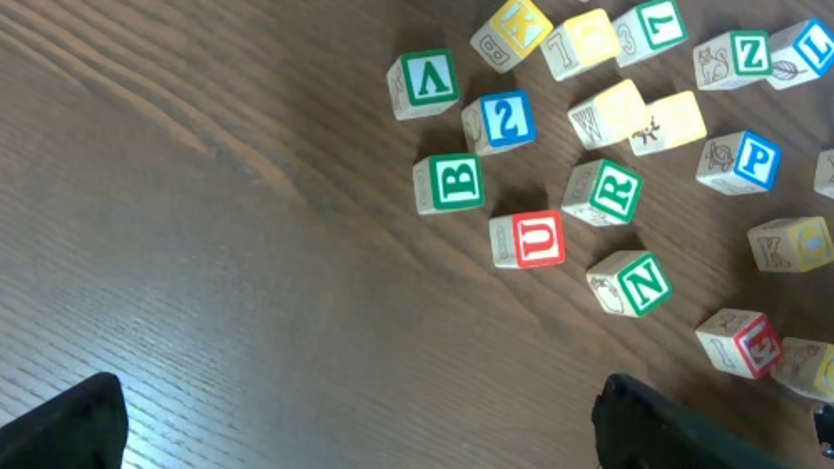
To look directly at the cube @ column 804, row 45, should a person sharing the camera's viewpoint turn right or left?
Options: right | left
right
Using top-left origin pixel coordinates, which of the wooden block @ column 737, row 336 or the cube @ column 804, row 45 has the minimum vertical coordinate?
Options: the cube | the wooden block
the cube
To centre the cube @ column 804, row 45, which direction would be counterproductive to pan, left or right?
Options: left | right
left
